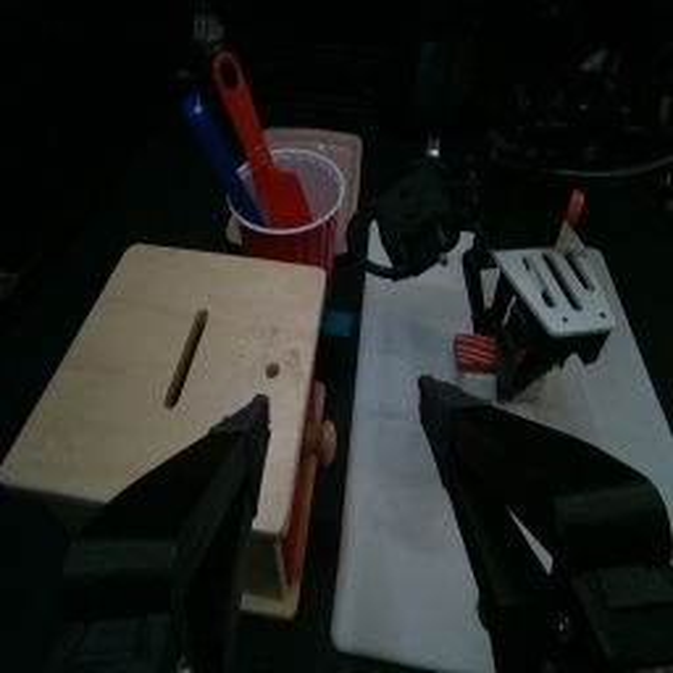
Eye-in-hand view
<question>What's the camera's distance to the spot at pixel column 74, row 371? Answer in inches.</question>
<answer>~9.5in.</answer>
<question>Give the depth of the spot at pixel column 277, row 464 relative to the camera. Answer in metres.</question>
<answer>~0.213m.</answer>
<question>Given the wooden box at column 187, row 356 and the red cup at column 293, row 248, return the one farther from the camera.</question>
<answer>The red cup.</answer>
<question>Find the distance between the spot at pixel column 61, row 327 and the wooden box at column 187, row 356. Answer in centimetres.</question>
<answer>~25.6cm.</answer>
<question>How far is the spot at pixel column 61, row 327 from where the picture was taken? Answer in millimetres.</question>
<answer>~423mm.</answer>
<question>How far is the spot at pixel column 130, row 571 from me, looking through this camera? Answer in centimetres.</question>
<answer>~6.9cm.</answer>
